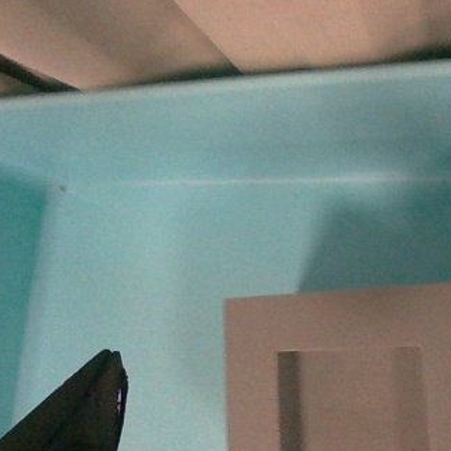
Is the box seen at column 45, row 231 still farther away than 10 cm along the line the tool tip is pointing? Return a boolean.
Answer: True
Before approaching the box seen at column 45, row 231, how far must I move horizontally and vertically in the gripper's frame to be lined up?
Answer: Left by 153 mm / down by 104 mm.
